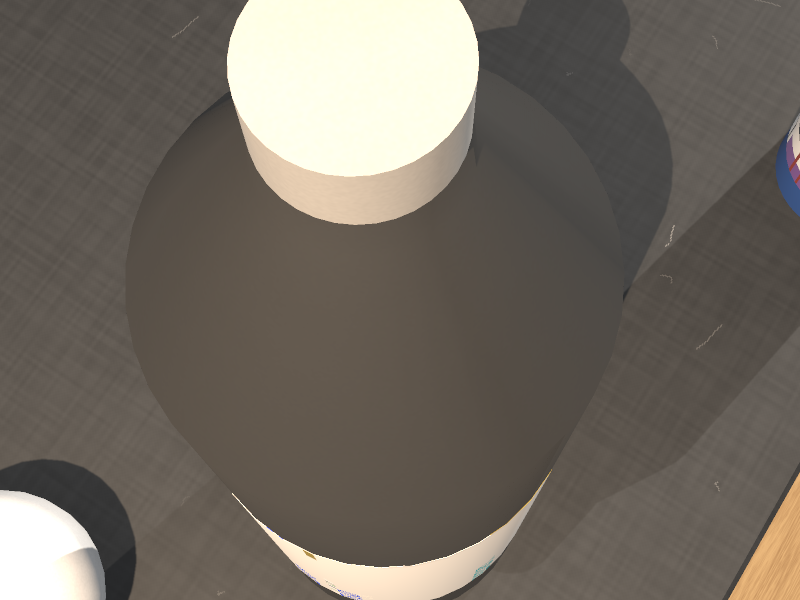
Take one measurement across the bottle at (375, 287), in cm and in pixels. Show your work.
Actual size ~ 8.5 cm
Opposite edges: (157, 170), (588, 402)
Size in the image = sqrt((588 - 157)**2 + (402 - 170)**2) = 489 px
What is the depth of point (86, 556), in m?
0.404
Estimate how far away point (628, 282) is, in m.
0.473
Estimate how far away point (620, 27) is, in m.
0.504
